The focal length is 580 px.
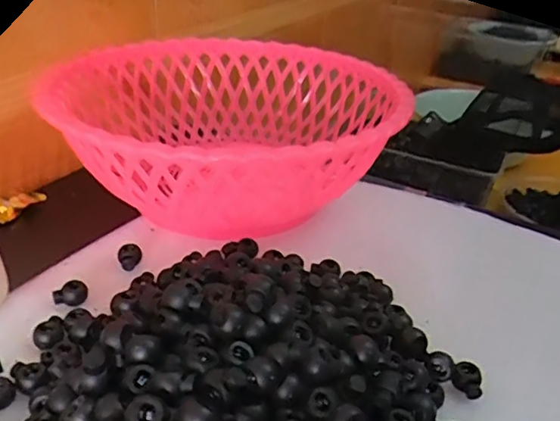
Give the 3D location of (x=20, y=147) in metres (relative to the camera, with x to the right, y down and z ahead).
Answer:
(-0.226, -0.055, 0.501)

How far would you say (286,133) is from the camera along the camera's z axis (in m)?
0.61

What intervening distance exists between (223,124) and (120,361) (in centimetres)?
38.2

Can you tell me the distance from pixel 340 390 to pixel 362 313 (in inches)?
3.07

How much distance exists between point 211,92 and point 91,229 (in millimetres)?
198

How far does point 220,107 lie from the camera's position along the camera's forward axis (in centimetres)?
63.0

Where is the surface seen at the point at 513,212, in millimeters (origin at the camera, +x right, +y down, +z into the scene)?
(435, 4, 1072)

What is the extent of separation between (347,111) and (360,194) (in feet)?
0.27

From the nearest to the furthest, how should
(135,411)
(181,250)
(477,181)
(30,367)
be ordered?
(135,411)
(30,367)
(181,250)
(477,181)

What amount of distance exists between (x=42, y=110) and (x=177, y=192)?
0.391ft

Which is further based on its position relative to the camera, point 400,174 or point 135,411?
point 400,174

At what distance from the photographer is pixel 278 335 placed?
11.63 inches

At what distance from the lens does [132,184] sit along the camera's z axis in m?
0.41

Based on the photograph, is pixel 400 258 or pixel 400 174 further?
pixel 400 174

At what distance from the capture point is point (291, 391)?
27.6 centimetres

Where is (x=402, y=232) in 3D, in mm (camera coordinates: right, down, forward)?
(124, 22, 582)

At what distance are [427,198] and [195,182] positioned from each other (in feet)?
0.82

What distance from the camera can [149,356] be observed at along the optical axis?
0.917ft

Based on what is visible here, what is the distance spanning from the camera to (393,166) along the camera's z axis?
1010 mm

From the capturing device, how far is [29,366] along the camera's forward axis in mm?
327

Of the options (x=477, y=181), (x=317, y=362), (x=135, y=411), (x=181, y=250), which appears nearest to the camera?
(x=135, y=411)

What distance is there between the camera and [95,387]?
27.4cm

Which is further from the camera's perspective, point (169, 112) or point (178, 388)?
point (169, 112)
